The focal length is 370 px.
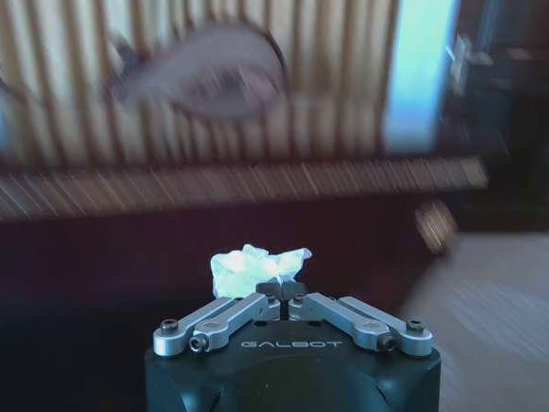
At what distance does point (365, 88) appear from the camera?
2309 millimetres

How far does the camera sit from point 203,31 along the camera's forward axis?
1.603 metres

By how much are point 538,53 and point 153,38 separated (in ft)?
5.898

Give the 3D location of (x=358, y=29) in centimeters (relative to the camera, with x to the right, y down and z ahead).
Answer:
(49.3, -103.8, 216.1)

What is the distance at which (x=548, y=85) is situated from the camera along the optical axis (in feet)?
4.873

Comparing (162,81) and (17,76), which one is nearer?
(162,81)

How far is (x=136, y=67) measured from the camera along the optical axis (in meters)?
1.600

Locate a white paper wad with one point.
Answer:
(258,263)

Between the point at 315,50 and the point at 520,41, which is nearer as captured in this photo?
the point at 520,41

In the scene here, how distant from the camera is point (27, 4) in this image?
1791 millimetres

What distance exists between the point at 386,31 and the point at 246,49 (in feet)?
3.292

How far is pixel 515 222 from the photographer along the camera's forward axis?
1815mm

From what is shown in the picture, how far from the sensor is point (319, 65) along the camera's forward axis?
2228 millimetres

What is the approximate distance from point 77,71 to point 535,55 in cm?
217.0

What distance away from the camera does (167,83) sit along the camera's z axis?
63.05 inches

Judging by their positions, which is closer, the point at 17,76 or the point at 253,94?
the point at 253,94

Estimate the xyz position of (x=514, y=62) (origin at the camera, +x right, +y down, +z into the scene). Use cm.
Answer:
(96.5, -57.7, 149.5)

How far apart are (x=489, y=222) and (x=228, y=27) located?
5.065 ft
